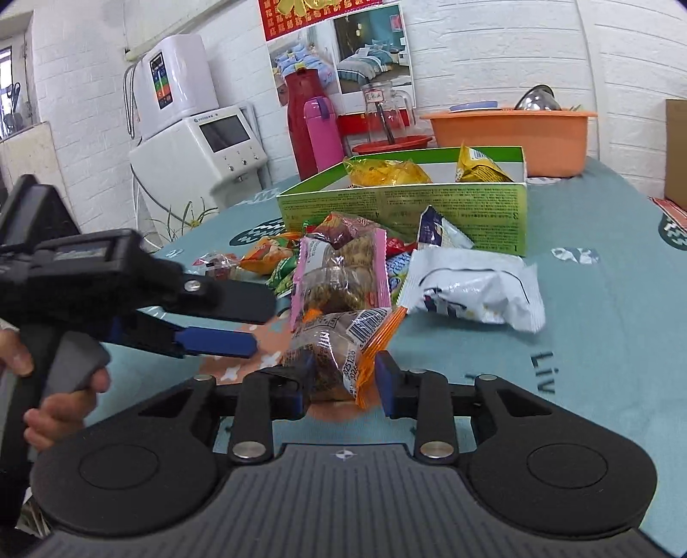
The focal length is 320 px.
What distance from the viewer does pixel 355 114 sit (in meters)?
0.71

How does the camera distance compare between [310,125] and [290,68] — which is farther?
[290,68]

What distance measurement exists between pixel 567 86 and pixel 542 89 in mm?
231

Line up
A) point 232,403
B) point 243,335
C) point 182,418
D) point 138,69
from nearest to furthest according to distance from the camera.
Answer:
point 182,418 < point 232,403 < point 243,335 < point 138,69

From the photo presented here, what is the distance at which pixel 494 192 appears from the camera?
0.757 ft

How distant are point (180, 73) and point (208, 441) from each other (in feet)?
3.08

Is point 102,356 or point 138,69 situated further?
point 138,69

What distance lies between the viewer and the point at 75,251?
88 millimetres

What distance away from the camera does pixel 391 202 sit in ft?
0.93

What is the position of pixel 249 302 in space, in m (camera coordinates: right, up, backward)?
(-0.040, -0.009, -0.126)

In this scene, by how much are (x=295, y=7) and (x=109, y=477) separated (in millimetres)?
945

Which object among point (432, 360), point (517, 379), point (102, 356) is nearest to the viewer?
point (102, 356)

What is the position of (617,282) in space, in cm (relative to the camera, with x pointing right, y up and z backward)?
(21.3, -0.2, -18.5)

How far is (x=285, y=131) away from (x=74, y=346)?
860mm

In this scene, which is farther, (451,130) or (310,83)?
(310,83)

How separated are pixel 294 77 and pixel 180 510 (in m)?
0.78

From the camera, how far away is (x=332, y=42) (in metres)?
0.62

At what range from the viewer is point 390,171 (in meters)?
0.30

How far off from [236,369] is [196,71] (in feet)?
2.91

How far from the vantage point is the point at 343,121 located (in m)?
0.73

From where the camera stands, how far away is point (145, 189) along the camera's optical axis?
2.928ft

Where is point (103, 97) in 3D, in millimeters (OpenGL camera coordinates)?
(-877, 660, -756)

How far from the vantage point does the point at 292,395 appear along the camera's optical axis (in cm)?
9.0
